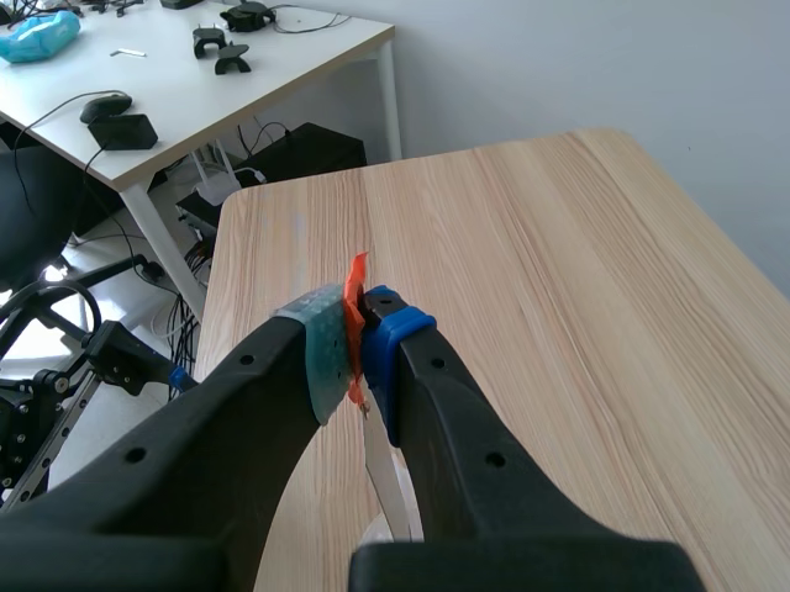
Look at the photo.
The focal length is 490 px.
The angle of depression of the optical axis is 49°.
